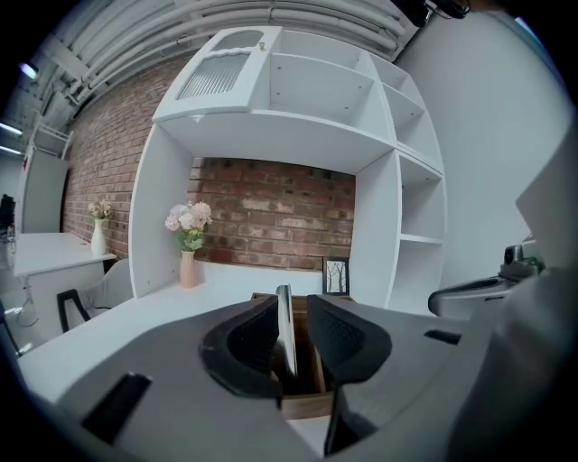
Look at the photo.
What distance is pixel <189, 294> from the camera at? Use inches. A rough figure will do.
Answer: approximately 14 inches
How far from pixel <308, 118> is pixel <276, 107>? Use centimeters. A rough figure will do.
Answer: approximately 39 centimeters
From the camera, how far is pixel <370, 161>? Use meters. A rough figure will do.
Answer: approximately 0.41 meters
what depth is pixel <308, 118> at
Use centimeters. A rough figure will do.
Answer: approximately 27 centimeters
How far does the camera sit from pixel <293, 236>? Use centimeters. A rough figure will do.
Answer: approximately 59 centimeters
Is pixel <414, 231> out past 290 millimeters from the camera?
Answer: yes
